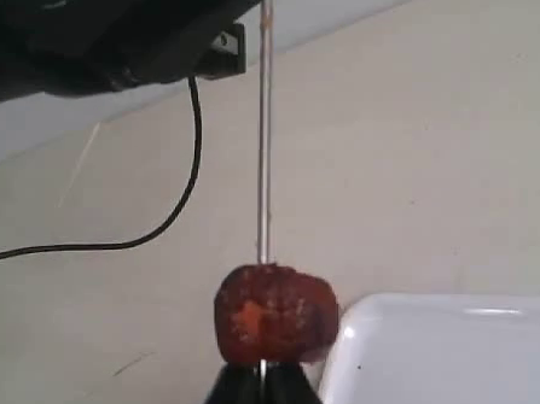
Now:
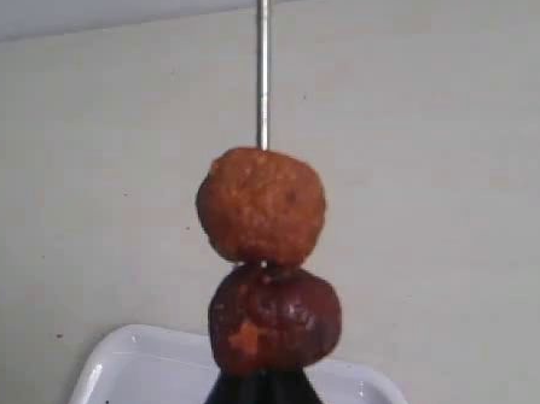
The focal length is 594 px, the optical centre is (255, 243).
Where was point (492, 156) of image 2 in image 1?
out of view
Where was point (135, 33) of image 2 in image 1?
[331, 44]
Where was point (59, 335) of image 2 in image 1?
hidden
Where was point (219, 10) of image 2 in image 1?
[410, 4]
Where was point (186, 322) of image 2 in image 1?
[425, 287]
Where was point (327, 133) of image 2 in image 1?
out of view
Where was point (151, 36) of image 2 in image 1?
[347, 44]
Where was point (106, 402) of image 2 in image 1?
[358, 365]
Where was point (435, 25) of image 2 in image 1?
out of view
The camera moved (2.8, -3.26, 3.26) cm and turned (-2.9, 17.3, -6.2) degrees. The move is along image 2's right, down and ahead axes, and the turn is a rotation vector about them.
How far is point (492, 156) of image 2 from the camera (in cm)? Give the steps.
Same point in image 1: out of view, so can't triangulate
Depth by eye: about 30.9 cm
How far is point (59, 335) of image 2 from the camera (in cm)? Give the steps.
Same point in image 1: hidden, so can't triangulate
Depth by eye: about 38.0 cm
